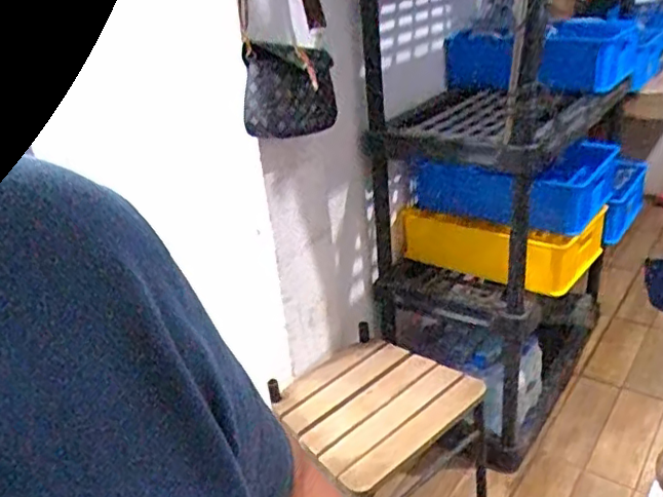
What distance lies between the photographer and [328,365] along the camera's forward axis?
1.533 metres

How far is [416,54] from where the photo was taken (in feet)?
5.882

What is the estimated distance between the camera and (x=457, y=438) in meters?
1.712

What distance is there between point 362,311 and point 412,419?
44.8 centimetres

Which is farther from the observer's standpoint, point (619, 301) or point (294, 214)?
point (619, 301)

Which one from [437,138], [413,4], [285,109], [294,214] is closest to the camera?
[285,109]

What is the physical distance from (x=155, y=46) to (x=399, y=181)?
77.9 centimetres

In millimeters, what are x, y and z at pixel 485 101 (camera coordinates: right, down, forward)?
(414, -394, 1684)

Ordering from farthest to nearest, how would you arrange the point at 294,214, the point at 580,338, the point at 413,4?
the point at 580,338
the point at 413,4
the point at 294,214

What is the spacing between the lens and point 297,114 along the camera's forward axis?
1183mm

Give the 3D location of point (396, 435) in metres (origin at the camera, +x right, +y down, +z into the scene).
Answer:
(0.140, 0.402, 1.347)

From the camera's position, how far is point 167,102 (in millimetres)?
1303

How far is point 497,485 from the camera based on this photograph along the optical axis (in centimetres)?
166.6

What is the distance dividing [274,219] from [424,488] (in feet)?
2.844

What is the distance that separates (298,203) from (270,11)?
0.396 meters

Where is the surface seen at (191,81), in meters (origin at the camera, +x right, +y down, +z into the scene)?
(-0.282, -0.335, 1.264)

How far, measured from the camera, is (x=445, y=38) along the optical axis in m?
1.788

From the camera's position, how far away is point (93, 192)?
235mm

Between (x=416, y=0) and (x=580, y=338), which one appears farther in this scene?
(x=580, y=338)

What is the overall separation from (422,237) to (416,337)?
281 millimetres

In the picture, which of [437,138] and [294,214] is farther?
[437,138]

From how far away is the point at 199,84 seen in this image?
4.126 feet

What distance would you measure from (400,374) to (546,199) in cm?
58.8
